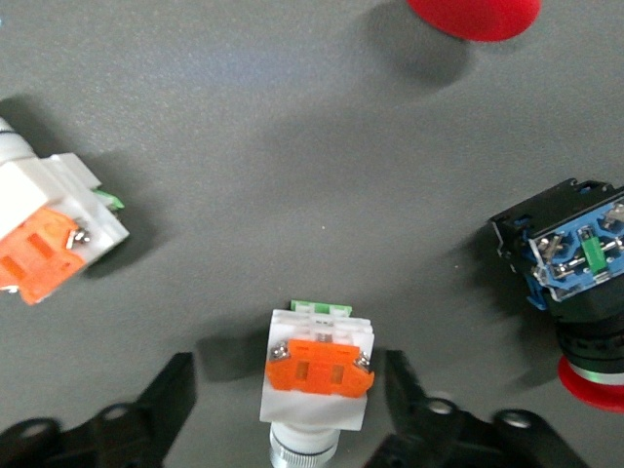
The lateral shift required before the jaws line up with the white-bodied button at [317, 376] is 11 millimeters right.
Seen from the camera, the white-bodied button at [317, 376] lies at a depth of 129 millimeters.
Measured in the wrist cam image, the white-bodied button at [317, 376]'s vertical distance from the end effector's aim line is 18 millimeters up.
